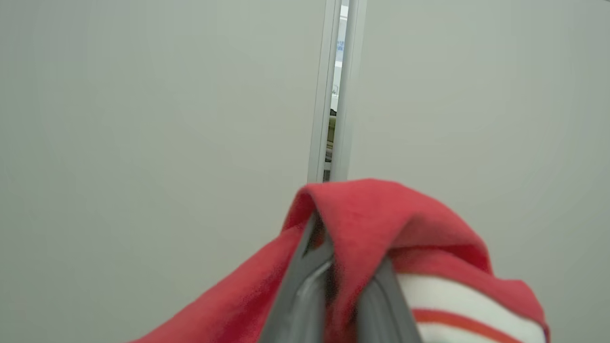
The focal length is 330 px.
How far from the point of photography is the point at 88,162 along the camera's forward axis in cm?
59.7

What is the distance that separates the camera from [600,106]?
759mm

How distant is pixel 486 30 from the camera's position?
703 mm

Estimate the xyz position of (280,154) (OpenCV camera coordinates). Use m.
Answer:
(-0.046, -0.031, 0.648)

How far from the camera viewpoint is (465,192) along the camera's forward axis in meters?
0.707

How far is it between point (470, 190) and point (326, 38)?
447mm

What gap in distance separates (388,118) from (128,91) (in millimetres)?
473

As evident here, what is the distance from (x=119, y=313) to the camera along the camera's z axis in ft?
1.981

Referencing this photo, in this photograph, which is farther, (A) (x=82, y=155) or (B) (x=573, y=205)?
(B) (x=573, y=205)

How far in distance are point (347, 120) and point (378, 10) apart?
230mm

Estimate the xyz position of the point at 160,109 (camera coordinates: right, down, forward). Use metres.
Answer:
(-0.249, -0.107, 0.614)

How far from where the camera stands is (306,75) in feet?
2.144

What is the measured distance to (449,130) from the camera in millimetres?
696

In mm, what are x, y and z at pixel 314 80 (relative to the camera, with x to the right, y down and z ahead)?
(19, -175, 656)

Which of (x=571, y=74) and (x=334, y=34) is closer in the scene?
(x=334, y=34)

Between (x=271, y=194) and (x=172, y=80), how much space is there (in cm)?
26.3

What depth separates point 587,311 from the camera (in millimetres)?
773

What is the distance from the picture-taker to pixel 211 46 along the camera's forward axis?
2.052ft

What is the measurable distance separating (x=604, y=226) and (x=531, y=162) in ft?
1.011

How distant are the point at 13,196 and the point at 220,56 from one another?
412 millimetres
